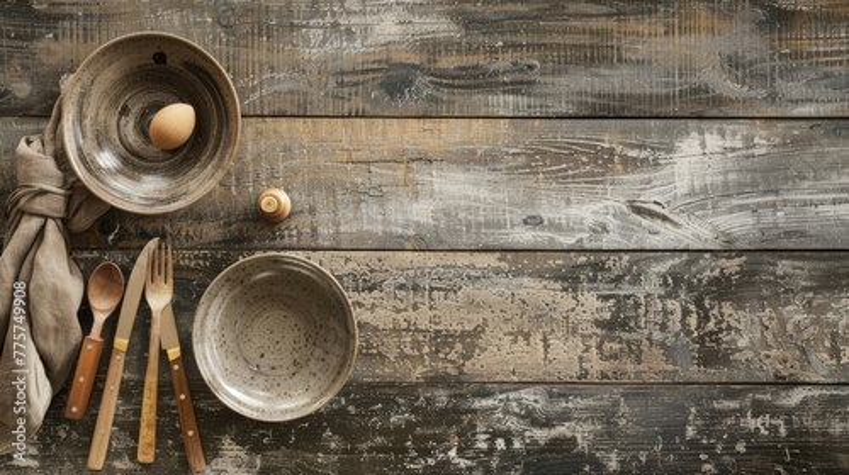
What is the depth value of the ceramic bowl located at x=129, y=112? Round it.
~1.3 m
please estimate depth for the wooden-handled spoon located at x=94, y=343
Round it.
~1.3 m
How far into the scene is the wooden utensil handle located at x=150, y=396, counting from the camera? Round it.
~1.3 m
distance from camera to the wooden-handled butter knife located at x=118, y=358? Round it.
~1.3 m
